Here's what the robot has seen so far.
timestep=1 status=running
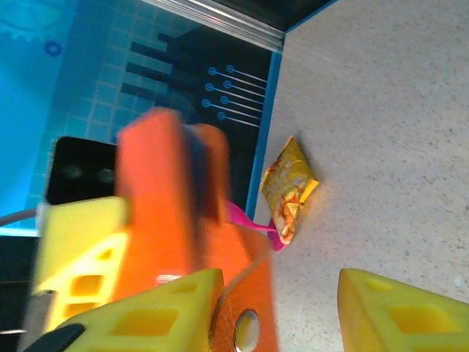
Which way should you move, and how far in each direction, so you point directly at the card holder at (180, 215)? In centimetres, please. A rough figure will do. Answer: Left by 3 centimetres, then up by 1 centimetre.
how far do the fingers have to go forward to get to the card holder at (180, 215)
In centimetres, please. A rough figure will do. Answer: 1 centimetre.
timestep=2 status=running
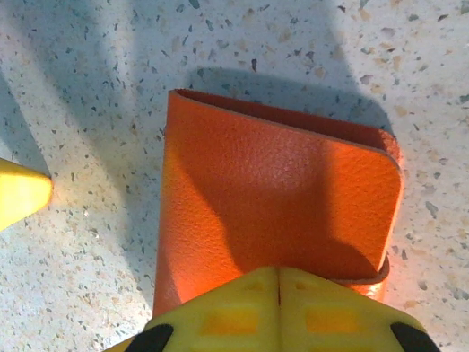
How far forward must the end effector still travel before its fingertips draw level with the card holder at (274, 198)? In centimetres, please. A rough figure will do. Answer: 1 centimetre.
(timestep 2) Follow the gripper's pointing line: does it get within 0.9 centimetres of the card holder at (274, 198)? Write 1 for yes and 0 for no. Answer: 0
